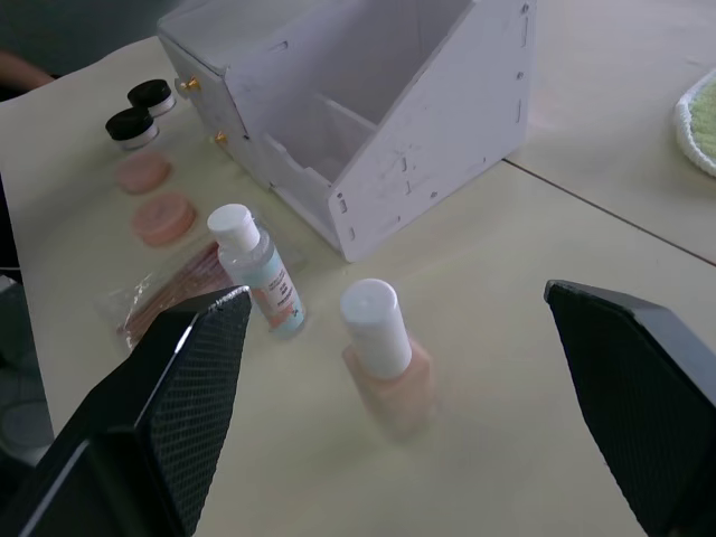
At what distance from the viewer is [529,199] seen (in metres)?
0.330

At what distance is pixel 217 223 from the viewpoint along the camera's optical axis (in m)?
0.213

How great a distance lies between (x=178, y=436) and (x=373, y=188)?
0.783 feet

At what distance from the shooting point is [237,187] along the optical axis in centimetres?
41.2

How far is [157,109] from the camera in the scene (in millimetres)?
531

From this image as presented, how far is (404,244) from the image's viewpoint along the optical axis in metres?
0.324

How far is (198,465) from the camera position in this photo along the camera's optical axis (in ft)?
0.227

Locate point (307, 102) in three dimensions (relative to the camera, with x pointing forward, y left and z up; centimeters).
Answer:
(34.1, 4.1, 12.6)

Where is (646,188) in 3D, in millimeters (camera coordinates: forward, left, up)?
(315, -207, 55)

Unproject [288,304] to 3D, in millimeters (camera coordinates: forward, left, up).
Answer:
(268, 44, -25)

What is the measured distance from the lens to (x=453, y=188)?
343 mm

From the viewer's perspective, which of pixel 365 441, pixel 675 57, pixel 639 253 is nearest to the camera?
pixel 365 441

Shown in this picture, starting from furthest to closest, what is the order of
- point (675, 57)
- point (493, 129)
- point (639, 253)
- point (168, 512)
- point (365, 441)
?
1. point (675, 57)
2. point (493, 129)
3. point (639, 253)
4. point (365, 441)
5. point (168, 512)

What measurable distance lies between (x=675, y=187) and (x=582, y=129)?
0.093m

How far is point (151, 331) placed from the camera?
0.235 feet

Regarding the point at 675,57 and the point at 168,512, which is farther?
the point at 675,57

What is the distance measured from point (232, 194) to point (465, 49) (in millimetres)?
240

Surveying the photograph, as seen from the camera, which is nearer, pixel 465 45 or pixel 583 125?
pixel 465 45

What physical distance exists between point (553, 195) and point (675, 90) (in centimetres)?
17.5

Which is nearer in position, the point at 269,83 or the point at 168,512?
the point at 168,512

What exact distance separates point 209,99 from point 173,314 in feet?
1.120

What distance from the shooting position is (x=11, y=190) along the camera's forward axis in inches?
19.26

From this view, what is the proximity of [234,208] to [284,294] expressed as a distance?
2.61 inches
